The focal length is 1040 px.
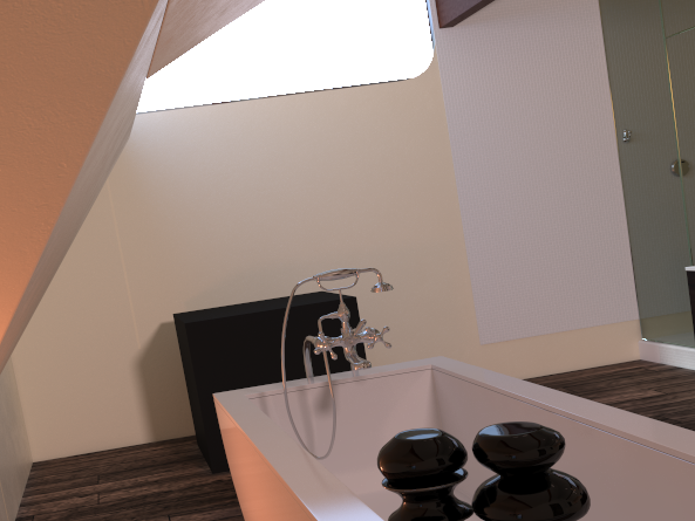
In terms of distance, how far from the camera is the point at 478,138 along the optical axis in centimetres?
653

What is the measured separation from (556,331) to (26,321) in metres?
4.15

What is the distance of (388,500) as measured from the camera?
3169 mm

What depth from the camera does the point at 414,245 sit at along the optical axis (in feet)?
21.1

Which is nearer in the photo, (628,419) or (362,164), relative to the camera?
(628,419)

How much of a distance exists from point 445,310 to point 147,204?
1942 mm

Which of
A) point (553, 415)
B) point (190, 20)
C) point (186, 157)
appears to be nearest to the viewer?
point (190, 20)

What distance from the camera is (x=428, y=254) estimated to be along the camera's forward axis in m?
6.46

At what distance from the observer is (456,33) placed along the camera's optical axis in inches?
256

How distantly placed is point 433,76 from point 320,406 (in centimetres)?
358

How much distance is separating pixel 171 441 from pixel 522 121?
2905 mm

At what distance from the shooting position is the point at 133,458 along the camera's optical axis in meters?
5.69

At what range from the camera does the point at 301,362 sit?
5.15 m

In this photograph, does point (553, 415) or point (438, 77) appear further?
point (438, 77)

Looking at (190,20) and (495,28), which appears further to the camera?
(495,28)

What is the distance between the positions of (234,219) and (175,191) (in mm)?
389

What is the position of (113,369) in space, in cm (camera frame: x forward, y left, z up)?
(602, 138, -64)

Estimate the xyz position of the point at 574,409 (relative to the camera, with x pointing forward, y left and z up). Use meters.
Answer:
(2.44, -0.52, -0.35)

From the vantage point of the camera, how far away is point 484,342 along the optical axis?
6.55 meters

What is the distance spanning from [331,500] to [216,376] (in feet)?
10.5

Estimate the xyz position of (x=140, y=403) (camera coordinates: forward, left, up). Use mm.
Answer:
(6060, 1232, -848)

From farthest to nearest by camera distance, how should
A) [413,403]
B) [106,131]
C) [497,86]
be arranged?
[497,86] > [413,403] > [106,131]

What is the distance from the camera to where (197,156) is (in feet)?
20.1
